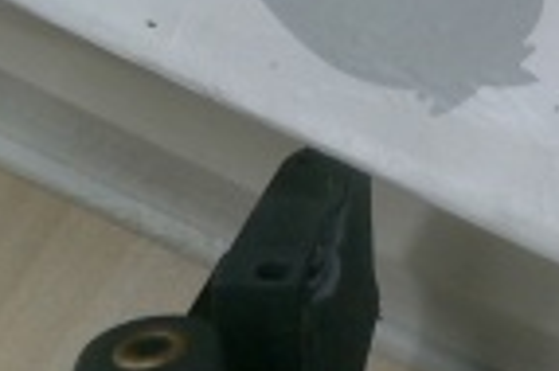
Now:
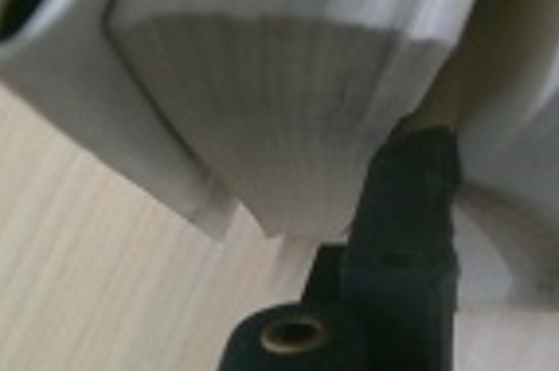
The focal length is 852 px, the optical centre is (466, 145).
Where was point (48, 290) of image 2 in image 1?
out of view
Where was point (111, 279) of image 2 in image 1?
out of view
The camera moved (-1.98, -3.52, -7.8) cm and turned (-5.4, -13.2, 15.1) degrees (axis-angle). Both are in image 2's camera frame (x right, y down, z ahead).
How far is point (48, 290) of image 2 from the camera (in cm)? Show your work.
In image 1: out of view, so can't triangulate
Estimated depth ≈ 27.6 cm
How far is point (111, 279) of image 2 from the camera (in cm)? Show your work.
In image 1: out of view, so can't triangulate
Estimated depth ≈ 27.1 cm
